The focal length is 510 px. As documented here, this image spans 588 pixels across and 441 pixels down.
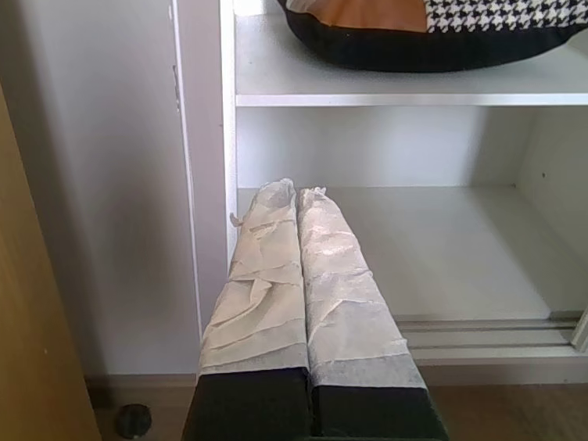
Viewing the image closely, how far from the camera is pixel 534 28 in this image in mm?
737

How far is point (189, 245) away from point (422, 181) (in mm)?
804

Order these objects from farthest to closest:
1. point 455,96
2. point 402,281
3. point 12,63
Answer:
1. point 402,281
2. point 455,96
3. point 12,63

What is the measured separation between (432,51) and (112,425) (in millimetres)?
772

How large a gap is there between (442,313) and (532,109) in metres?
0.567

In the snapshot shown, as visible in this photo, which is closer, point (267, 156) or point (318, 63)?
point (318, 63)

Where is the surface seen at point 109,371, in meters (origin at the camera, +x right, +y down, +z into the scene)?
(-0.291, 0.239, 0.780)

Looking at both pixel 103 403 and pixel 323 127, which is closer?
pixel 103 403

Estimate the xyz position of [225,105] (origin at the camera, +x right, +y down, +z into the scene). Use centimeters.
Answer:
(-8.1, -13.4, 59.6)

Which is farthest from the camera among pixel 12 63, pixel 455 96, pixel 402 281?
pixel 402 281

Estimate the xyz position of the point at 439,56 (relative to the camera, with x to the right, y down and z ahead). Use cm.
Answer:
(20.3, -23.1, 74.6)

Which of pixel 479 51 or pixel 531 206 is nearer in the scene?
pixel 479 51

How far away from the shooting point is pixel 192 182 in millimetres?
629

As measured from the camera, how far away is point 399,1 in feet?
2.390

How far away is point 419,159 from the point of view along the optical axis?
4.226ft

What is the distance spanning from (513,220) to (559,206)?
0.096m

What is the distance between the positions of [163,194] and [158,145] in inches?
2.64

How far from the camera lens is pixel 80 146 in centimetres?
55.9

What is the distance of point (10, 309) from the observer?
0.327m

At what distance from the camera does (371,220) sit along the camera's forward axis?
3.939ft

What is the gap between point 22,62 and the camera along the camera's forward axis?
0.495 meters

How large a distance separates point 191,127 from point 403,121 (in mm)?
740

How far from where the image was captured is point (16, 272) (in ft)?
1.020
